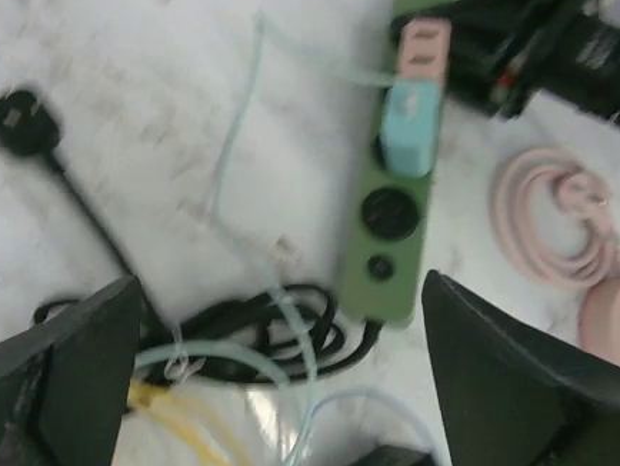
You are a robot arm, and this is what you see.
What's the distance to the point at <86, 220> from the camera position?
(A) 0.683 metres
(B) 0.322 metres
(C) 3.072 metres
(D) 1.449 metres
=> (B) 0.322 metres
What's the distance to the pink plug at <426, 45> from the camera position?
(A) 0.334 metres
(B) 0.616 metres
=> (A) 0.334 metres
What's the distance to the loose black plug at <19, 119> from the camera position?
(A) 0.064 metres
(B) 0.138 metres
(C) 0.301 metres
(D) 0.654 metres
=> (C) 0.301 metres
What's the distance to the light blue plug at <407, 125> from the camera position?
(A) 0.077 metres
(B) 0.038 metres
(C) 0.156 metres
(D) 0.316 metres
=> (D) 0.316 metres
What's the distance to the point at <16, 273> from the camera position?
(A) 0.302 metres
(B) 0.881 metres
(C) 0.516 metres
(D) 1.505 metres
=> (A) 0.302 metres
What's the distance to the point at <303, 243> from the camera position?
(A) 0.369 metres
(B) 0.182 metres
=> (A) 0.369 metres
